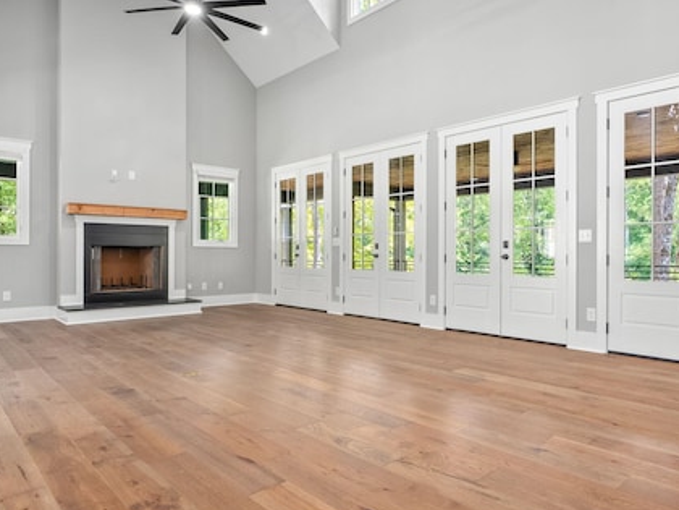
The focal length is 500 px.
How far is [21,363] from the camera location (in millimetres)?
4227

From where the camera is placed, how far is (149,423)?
270 centimetres

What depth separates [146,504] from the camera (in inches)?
71.9

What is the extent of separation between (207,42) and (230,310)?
4623mm

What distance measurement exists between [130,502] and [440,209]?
4889mm

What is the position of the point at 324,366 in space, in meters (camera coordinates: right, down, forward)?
(-0.12, 0.90, 4.04)

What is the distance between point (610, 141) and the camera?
4581mm

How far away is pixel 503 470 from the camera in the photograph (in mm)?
2094

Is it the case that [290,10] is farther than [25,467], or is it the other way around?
[290,10]

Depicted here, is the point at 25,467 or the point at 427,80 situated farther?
the point at 427,80

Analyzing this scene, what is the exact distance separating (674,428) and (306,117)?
22.3ft

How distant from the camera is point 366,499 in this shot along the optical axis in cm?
186

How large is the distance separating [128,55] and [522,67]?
5.65 meters

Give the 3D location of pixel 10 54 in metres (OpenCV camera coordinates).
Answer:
(-4.42, -2.70, 6.81)

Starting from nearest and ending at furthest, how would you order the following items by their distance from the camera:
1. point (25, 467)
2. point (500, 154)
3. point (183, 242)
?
point (25, 467) < point (500, 154) < point (183, 242)

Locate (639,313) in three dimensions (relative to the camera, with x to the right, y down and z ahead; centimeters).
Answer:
(269, 52, 438)

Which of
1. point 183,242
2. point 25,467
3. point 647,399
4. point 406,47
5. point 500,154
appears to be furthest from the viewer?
point 183,242

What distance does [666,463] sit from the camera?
2.16 m

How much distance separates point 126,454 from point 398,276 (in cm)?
472

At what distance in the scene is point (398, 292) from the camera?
6.63 meters

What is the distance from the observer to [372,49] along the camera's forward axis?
694cm

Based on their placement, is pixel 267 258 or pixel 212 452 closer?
pixel 212 452

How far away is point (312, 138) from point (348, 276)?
2.33 meters
